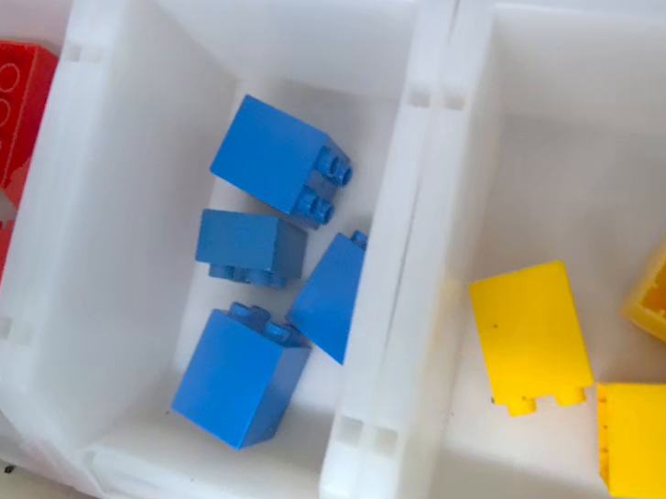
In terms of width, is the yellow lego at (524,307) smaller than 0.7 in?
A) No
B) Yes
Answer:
A) No
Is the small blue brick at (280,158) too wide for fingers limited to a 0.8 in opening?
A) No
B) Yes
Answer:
B) Yes
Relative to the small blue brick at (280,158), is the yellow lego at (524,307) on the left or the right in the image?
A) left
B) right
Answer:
B) right
